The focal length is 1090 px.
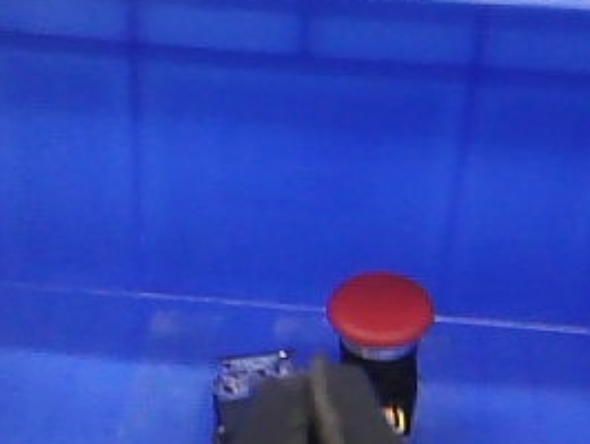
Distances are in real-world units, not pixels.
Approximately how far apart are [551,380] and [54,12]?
26.3 cm

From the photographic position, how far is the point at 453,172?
460mm

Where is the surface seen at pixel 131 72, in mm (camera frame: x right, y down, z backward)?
(-67, -61, -443)

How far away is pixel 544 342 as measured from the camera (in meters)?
0.50

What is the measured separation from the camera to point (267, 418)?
4.01 inches

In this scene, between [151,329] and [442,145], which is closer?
[442,145]

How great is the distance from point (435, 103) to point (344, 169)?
49 millimetres

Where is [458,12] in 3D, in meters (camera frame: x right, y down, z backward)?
(0.063, -0.081, -0.421)

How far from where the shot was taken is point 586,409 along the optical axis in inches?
18.54

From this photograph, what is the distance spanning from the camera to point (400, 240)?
18.98 inches

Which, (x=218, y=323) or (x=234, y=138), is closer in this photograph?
(x=234, y=138)

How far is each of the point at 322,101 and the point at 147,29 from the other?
76mm

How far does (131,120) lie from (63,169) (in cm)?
4.1

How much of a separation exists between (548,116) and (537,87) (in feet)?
0.05

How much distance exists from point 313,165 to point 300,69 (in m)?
0.04

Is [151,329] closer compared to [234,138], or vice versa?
[234,138]

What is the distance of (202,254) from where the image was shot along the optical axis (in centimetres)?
49.1

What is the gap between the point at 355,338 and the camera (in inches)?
15.16

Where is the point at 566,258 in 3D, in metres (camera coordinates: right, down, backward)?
(0.120, 0.016, -0.484)

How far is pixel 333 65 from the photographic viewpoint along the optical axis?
1.427ft

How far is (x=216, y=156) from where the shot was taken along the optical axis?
0.46 meters
